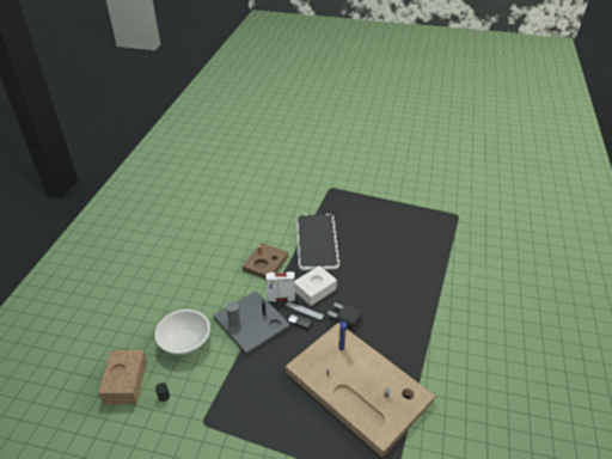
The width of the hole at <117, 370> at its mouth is 0.024 meters.
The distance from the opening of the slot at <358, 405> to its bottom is 0.007 meters.
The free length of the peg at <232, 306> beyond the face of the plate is 0.042 meters.
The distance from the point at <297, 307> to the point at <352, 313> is 0.101 meters.
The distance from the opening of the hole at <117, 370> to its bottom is 0.005 meters.
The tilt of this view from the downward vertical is 49°.
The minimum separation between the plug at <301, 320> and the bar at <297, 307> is 0.013 meters.
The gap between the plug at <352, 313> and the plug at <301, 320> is 0.031 meters.
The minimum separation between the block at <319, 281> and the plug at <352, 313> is 0.031 meters.
